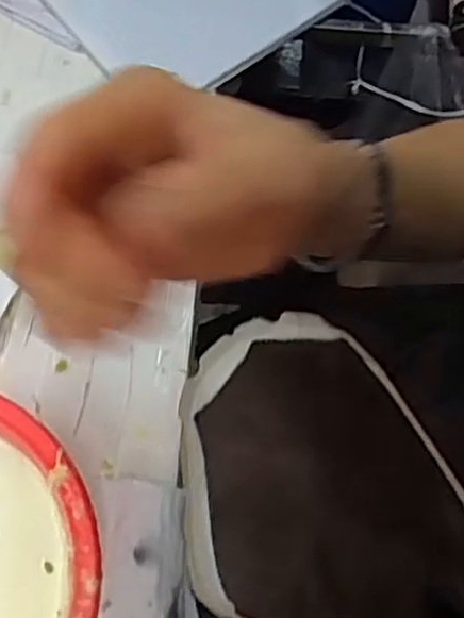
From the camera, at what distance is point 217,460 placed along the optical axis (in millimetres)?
312

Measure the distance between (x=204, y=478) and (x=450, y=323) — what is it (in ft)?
0.897

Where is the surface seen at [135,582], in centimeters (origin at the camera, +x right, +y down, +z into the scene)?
(-5.6, 15.0, 44.6)

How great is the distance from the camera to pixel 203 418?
0.309 m

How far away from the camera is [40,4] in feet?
1.839

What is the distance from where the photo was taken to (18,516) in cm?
42.0

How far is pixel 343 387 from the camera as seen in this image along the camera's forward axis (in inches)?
11.56

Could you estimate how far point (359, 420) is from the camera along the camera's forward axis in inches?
11.63

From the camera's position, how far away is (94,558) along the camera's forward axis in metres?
0.390

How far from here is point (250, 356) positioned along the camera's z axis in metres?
0.306

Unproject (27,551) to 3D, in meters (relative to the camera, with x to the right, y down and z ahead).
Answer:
(-0.110, 0.127, 0.416)

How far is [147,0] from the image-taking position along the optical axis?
583 millimetres

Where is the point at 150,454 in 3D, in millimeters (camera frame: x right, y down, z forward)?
(-50, 86, 470)

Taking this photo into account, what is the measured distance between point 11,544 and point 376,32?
465 mm
